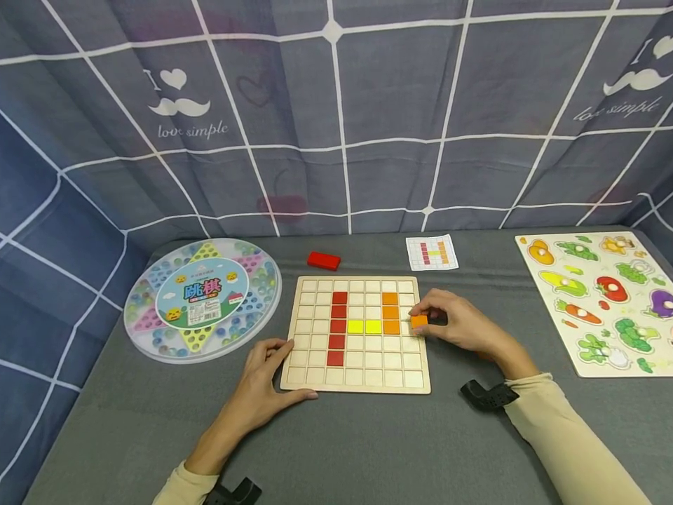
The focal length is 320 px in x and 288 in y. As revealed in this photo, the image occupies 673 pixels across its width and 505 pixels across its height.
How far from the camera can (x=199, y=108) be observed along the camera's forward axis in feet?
1.527

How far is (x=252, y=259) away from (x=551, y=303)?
544mm

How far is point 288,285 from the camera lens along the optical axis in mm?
608

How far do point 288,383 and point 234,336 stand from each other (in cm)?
12.8

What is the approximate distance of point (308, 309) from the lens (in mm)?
570

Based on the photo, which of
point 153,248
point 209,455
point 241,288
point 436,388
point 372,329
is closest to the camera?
point 209,455

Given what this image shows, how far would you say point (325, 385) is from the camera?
0.486 metres

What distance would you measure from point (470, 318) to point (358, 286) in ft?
0.695

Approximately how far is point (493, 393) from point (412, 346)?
0.131 m

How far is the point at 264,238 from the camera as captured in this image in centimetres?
71.5

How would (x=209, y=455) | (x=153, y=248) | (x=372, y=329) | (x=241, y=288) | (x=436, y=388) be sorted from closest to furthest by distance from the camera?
(x=209, y=455)
(x=436, y=388)
(x=372, y=329)
(x=241, y=288)
(x=153, y=248)

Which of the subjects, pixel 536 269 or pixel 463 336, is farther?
pixel 536 269

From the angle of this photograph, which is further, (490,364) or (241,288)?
(241,288)

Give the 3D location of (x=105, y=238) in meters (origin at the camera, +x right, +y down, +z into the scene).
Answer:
(-0.424, -0.028, 0.601)

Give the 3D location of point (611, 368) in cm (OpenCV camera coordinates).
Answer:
(39.9, 18.6, 46.4)

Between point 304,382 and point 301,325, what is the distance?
102 mm

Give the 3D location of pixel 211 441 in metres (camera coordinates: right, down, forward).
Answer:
(-0.154, 0.260, 0.403)

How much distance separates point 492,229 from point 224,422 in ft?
1.993

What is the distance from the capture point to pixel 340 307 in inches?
22.45

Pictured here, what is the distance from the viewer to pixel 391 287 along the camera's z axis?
0.591 m

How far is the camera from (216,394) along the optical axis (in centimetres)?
49.7

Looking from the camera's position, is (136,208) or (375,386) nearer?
(375,386)

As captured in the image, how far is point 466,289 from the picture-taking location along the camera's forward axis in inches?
22.95
